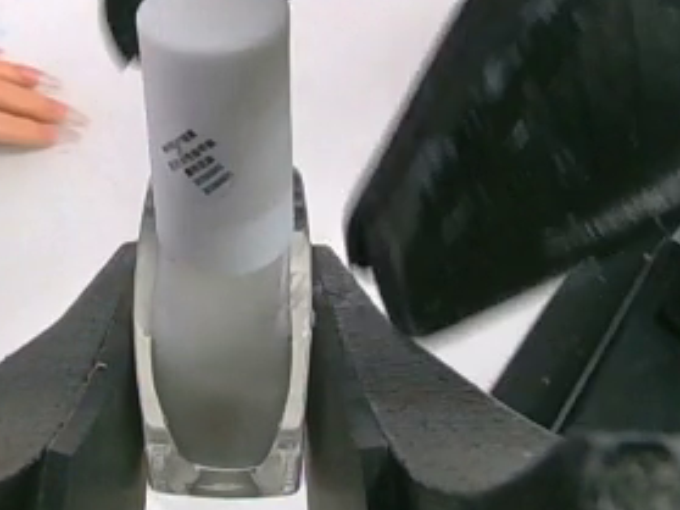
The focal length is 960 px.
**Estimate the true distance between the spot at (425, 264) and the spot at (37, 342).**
I get 43 mm.

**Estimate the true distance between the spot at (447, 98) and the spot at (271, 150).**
I get 25 mm.

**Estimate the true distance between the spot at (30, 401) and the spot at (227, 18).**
I get 41 mm.

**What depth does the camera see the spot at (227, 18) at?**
I'd estimate 93 mm.

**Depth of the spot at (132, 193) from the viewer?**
450 mm.

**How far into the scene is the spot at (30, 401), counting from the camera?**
The camera is 86 mm from the spot at (30, 401).

